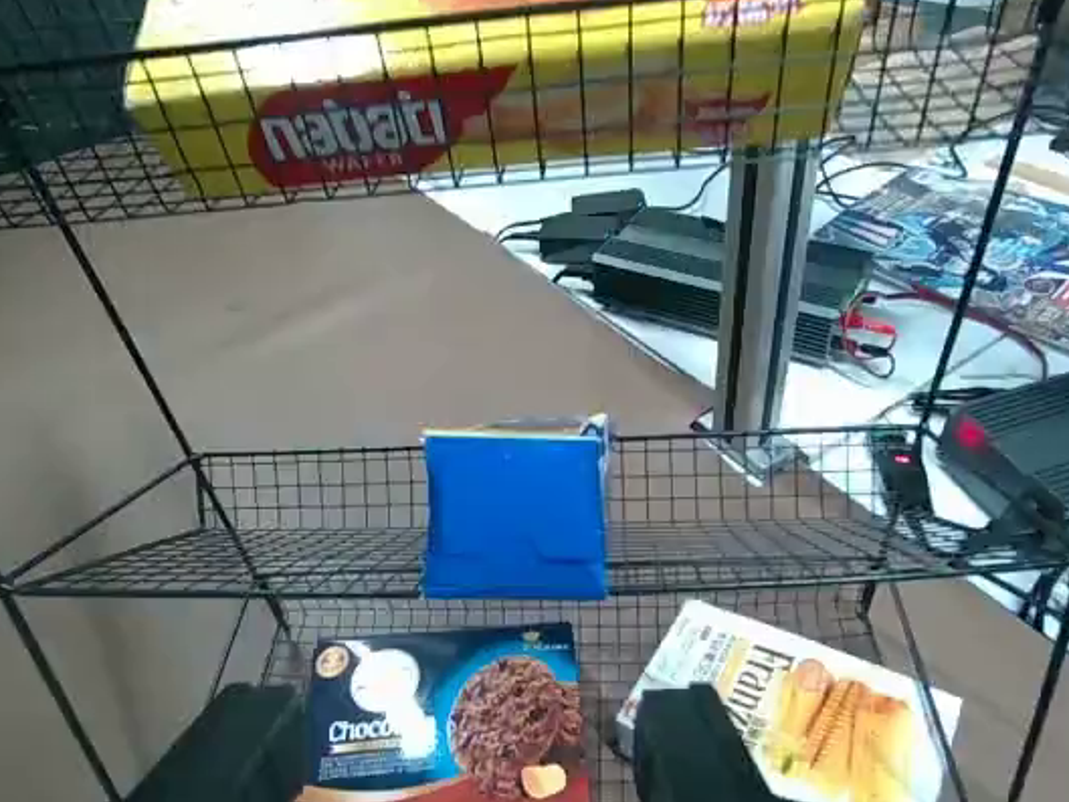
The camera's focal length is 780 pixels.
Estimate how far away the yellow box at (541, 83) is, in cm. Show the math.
True span ≈ 19.2 cm
Endpoints: (126, 83), (845, 83)
Span in the image = 845 − 126 = 719 px
Distance = focal length × true span ÷ span in the image = 780 × 19.2 ÷ 719 = 20.8 cm
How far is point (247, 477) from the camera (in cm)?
67.7
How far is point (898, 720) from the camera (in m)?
0.404
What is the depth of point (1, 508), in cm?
68.2
